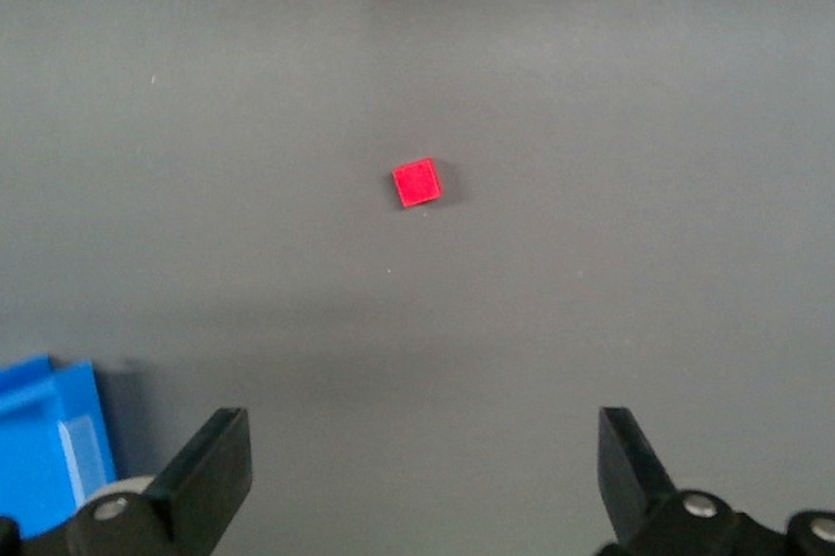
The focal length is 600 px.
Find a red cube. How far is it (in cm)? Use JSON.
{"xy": [417, 185], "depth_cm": 57.4}
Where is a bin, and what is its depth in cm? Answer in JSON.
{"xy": [26, 427], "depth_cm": 59.0}
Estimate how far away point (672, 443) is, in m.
0.613
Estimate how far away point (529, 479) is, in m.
0.625
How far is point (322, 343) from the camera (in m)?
0.610
